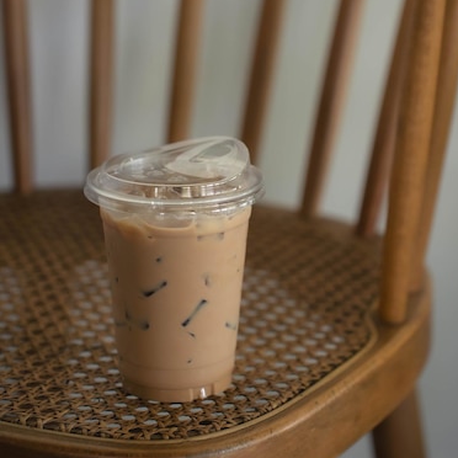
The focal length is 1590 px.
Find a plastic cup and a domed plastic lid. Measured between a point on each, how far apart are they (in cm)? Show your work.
Plastic cup: pixel (177, 262), depth ~ 83.3 cm
Domed plastic lid: pixel (179, 177), depth ~ 84.0 cm
Offset across the image ~ 4.4 cm
Depth offset = 84.0 - 83.3 = 0.7 cm
Straight-line distance = sqrt(offset across the image**2 + depth offset**2) = sqrt(4.4**2 + 0.7**2) = 4.5 cm
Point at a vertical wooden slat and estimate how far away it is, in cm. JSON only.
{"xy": [413, 137], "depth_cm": 91.3}
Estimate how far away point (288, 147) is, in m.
1.393
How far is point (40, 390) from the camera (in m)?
0.890
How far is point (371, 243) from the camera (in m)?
1.121
